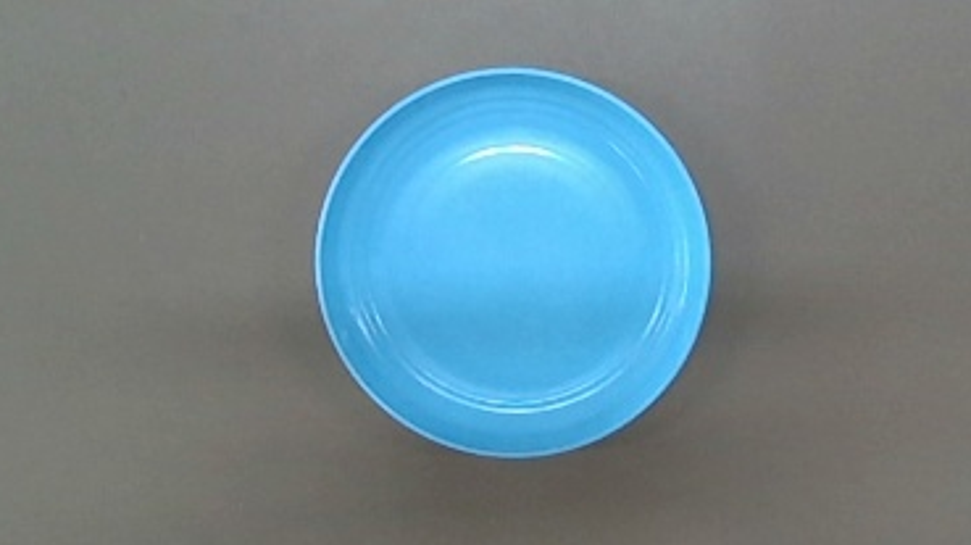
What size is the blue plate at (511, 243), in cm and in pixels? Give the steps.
Physical size ≈ 19.6 cm
Edges: (317, 263), (709, 263)
Apparent size = 709 − 317 = 392 px
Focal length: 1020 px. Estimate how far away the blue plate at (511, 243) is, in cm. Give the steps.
Depth = focal length × physical size ÷ apparent size = 1020 × 19.6 ÷ 392 = 51.0 cm
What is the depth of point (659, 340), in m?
0.53
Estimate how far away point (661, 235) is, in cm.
52.2
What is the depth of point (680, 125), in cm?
52.5
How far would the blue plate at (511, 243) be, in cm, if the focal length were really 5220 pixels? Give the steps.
Depth = focal length × physical size ÷ apparent size = 5220 × 19.6 ÷ 392 = 261.0 cm
